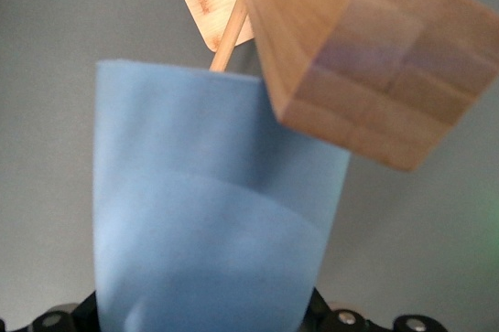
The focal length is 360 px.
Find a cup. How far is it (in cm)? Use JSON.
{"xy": [216, 198], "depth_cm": 9.1}
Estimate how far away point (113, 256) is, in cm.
10.6
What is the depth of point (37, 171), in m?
0.480
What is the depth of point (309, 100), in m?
0.062
